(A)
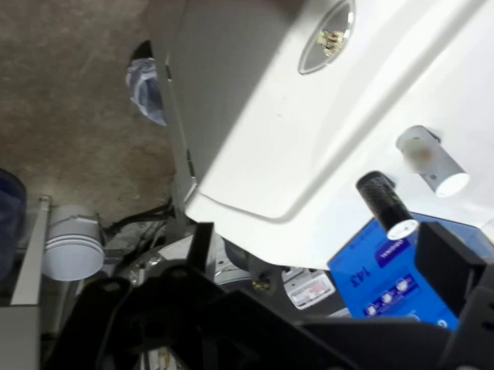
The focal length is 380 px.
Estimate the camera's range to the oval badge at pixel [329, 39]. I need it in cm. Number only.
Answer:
42.9
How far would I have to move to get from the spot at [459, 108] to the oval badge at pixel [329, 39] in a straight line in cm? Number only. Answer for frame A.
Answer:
19.6
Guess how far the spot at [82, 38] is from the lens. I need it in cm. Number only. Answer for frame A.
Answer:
118.7
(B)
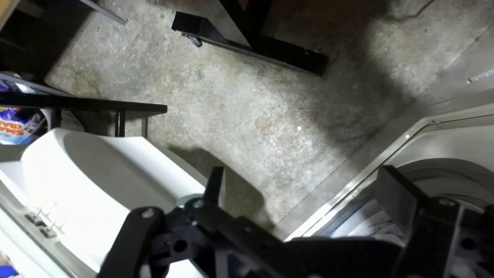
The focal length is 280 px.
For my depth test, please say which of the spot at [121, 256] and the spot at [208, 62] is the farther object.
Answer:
spot at [208, 62]
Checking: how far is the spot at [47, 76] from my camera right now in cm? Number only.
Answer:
143.7
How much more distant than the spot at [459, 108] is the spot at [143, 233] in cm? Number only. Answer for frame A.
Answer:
130.1
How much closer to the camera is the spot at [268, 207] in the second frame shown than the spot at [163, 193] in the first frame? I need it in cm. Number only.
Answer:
60.1
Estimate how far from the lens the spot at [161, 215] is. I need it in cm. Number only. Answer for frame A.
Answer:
174.1
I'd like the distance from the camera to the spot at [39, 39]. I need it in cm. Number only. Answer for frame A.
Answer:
115.7
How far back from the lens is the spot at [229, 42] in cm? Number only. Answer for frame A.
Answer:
58.3
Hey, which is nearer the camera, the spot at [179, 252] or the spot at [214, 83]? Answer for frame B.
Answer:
spot at [179, 252]
